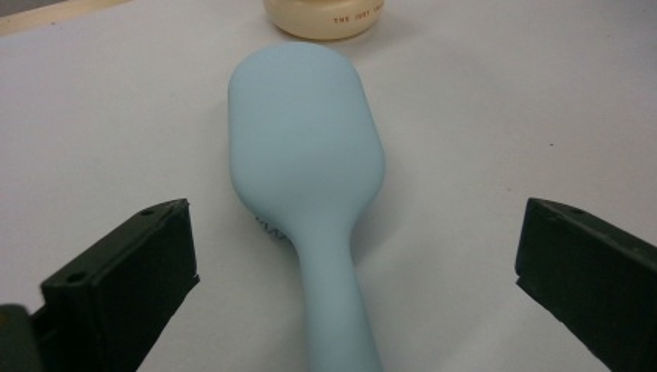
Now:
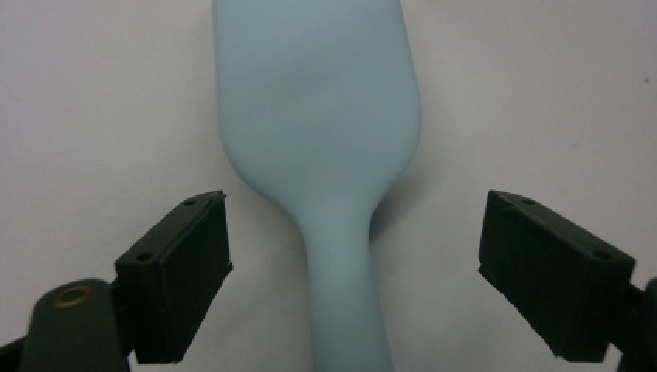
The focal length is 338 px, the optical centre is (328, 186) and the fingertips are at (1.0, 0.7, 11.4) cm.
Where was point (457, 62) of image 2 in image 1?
[411, 135]
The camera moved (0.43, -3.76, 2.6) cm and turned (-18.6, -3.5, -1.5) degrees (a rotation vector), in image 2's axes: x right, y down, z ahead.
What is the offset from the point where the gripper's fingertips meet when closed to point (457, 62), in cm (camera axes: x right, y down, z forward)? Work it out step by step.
In image 1: (411, 135)
Lens distortion: small
Corrected for the turn = (411, 135) rotated by (18.6, 3.5, 1.5) degrees = (447, 13)
Shift in y = 13 - 62 = -49 px
Pixels from centre = 13 - 186 = -173 px
Depth = (focal length × move down - pixels from centre × move ahead) / shift = (338 × (-3.76) - (-173) × 2.6) / (-49) = (-1270.88 - (-449.8)) / (-49) = -821.08 / (-49) = 16.8 cm
Right of the camera = (x - centre x) × depth / focal length = (457 - 328) × 16.8 / 338 = 6.4 cm
Down from the camera = (y - centre y) × depth / focal length = (62 - 186) × 16.8 / 338 = -6.2 cm
From the fingertips = (right, down, depth) - fingertips = (6.4, -6.2, 16.8) - (1.0, 0.7, 11.4) = (5.4, -6.9, 5.4) cm
Between the fingers? no
